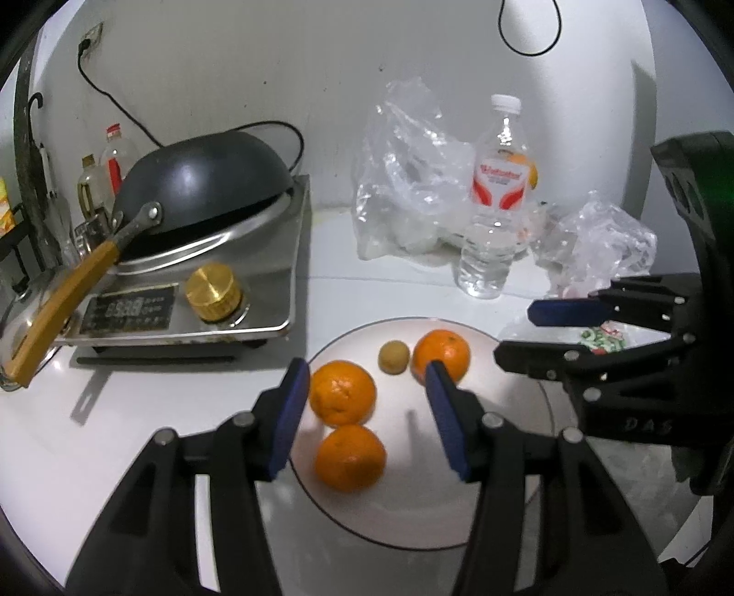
Does the spot at pixel 595,268 fall at a range of less than 58 cm from the camera?
a) No b) Yes
b
am i right that the spot at pixel 268,456 is further from camera than the spot at pixel 223,378
a) No b) Yes
a
How far do you reckon the spot at pixel 370,293 is from the spot at pixel 297,391?
a) 14.5 cm b) 22.7 cm
b
